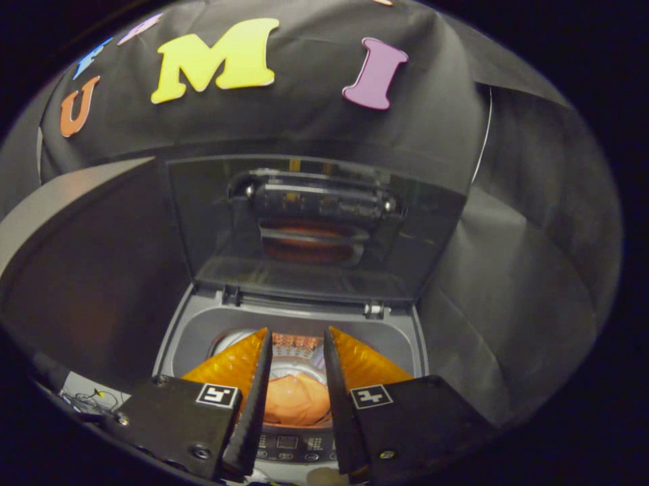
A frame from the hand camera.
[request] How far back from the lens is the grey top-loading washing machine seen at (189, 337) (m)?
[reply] Somewhere near 0.226 meters.
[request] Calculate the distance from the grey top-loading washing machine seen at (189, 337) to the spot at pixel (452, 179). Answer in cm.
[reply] I'd say 72.9 centimeters.
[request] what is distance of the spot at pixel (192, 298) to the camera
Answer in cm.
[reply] Close to 28.0 centimeters.
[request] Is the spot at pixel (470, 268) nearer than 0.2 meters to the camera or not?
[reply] no
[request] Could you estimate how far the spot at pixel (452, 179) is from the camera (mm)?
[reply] It's roughly 527 millimeters from the lens.
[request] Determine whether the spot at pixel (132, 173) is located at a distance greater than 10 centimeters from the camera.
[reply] yes
